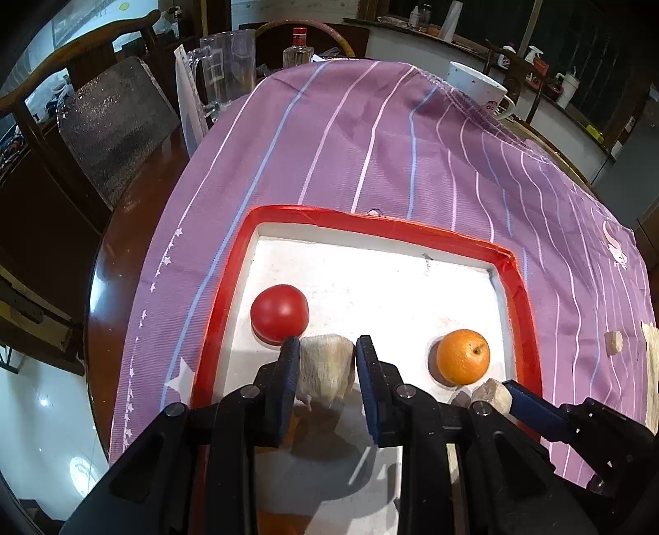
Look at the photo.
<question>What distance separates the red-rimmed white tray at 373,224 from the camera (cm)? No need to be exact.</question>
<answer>16</answer>
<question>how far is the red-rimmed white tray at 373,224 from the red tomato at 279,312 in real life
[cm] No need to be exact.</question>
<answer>8</answer>
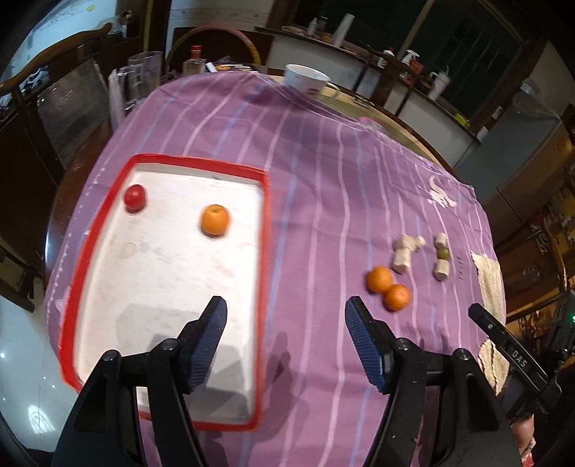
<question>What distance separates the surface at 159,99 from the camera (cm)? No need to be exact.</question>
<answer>28</answer>
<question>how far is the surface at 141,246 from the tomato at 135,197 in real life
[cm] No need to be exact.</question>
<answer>6</answer>
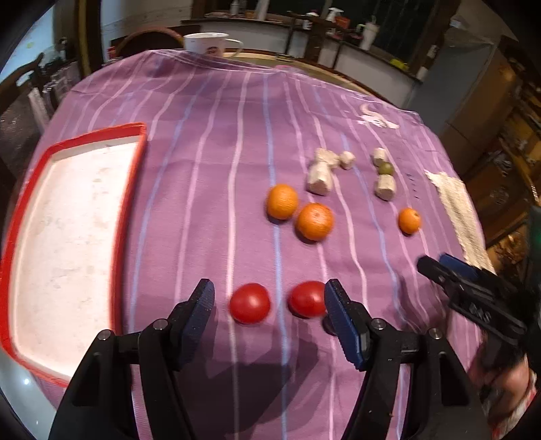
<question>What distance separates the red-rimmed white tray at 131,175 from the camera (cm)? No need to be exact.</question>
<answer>17</answer>
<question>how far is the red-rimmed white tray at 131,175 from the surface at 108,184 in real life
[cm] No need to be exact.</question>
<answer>6</answer>
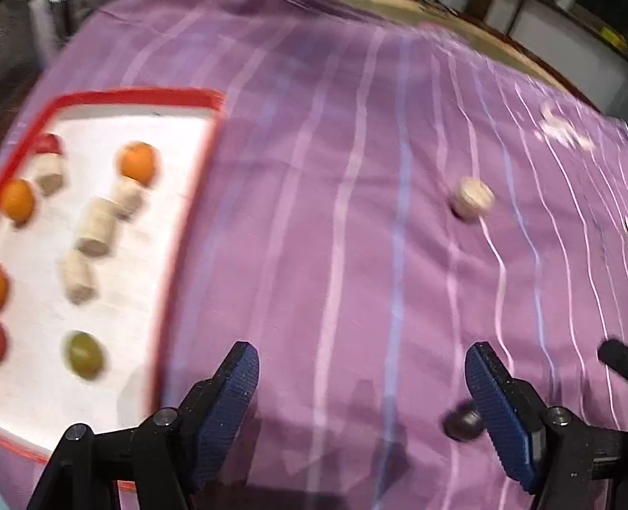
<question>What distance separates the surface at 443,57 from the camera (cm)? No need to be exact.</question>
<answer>41</answer>
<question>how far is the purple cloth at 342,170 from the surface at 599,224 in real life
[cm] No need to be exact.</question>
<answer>31</answer>
